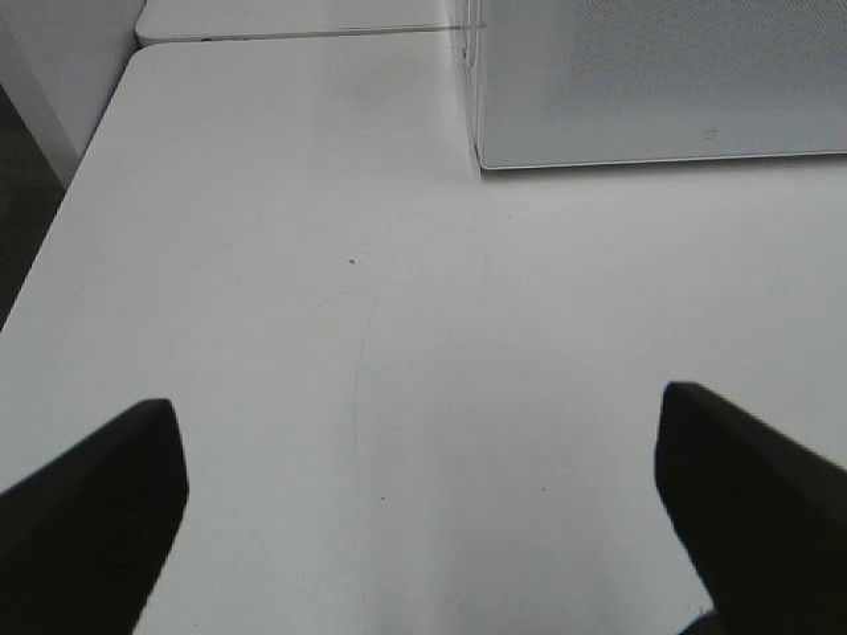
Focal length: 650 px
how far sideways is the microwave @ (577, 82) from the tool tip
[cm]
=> Looks like 11.9 cm right.
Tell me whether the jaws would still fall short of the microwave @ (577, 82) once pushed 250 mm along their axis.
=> Yes.
